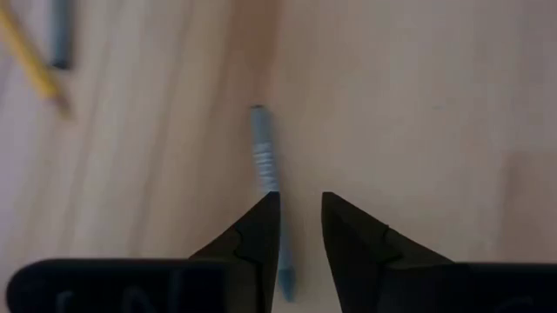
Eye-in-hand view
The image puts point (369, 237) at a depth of 0.07 m.
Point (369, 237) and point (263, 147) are 0.07 m apart.
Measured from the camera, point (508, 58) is 0.13 m away.
